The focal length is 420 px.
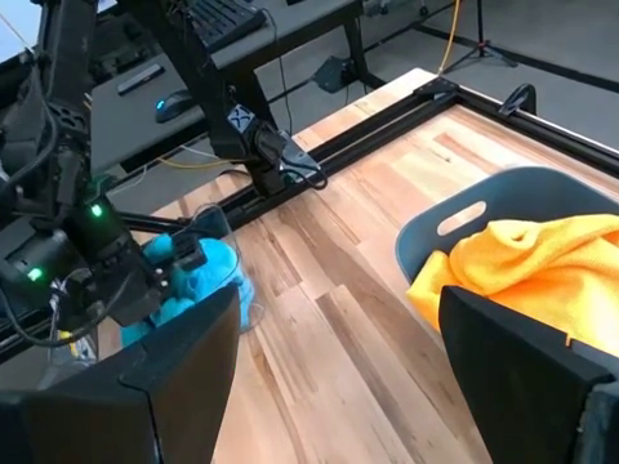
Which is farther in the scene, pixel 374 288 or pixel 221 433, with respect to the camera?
pixel 374 288

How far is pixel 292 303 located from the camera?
22.33 inches

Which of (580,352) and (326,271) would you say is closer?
(580,352)

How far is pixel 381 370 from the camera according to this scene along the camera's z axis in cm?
45.9

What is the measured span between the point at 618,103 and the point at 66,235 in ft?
7.633

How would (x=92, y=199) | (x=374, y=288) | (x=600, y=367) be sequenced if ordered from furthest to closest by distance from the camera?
(x=374, y=288) > (x=92, y=199) > (x=600, y=367)

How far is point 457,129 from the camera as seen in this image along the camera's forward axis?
2.342ft

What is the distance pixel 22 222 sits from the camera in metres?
0.389

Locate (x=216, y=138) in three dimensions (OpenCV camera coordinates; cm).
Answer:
(-14.2, -14.2, 63.2)

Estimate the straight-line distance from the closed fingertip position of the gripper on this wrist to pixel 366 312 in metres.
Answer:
0.421

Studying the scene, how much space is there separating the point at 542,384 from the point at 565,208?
1.361 feet

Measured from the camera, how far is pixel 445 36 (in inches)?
115.18

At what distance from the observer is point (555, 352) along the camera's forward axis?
0.069 metres

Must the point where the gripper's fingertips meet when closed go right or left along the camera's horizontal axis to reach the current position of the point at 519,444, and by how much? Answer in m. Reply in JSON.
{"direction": "right", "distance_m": 0.028}

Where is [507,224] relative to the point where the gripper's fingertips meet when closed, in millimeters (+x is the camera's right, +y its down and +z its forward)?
(164, -25, 257)

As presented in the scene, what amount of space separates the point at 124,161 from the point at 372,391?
0.797m

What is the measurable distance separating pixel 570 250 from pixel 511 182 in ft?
0.393

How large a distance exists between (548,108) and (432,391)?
2086mm

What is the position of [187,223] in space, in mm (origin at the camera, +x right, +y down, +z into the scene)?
(-198, -14, 677)

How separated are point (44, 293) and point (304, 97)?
9.086 feet

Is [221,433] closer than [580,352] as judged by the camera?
No

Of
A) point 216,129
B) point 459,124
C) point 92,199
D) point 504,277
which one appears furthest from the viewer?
point 459,124

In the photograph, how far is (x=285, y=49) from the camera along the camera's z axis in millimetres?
980

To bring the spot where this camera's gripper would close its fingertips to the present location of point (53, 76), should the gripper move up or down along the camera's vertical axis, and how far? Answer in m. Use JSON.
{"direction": "up", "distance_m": 0.166}

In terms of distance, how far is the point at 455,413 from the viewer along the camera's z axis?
401mm

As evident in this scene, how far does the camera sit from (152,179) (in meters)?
2.593

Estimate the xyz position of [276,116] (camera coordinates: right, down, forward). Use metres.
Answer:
(-0.225, -0.790, 2.860)
